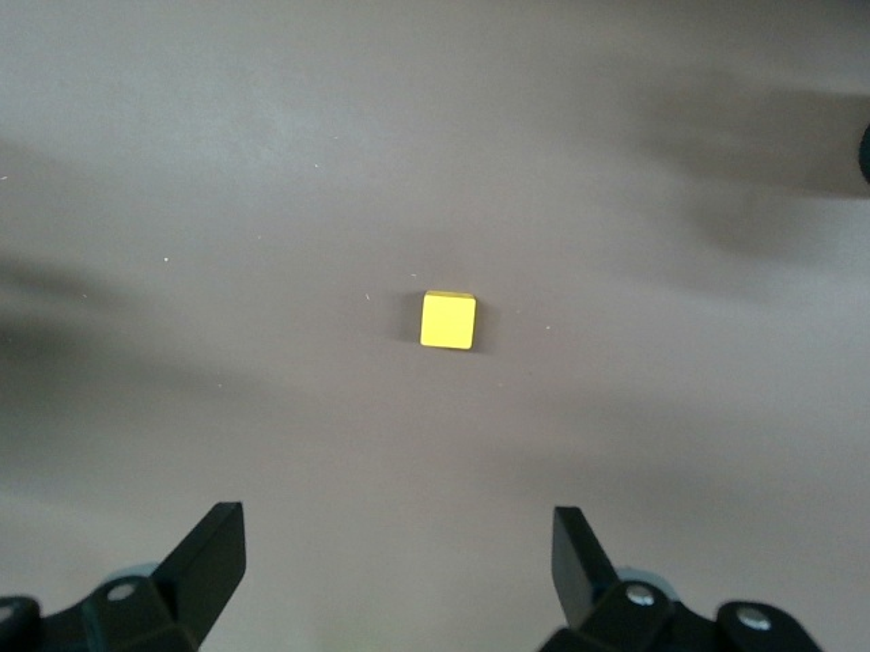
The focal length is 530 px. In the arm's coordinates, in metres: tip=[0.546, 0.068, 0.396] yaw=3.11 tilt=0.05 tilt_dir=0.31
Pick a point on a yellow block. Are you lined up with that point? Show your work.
Yellow block: at (447, 322)
Where the gripper would land: (442, 340)
Error right in the image ≈ 0.005 m
Error up in the image ≈ 0.018 m
Image right, in the arm's axes = (cos(yaw), sin(yaw)) = (cos(3.11), sin(3.11)) = (-1.000, 0.032)
Image up, in the arm's axes = (-sin(yaw), cos(yaw)) = (-0.032, -1.000)
Move = error right × image right + error up × image up = 0.005 × (-1.000, 0.032) + 0.018 × (-0.032, -1.000) = (-0.006, -0.018) m
Target = tip + move = (0.546, 0.068) + (-0.006, -0.018) = (0.540, 0.050) m
Distance to move = √((-0.006)² + (-0.018)²) = 0.019 m
Lined up (within 0.02 m)? 0.019 < 0.02, so yes
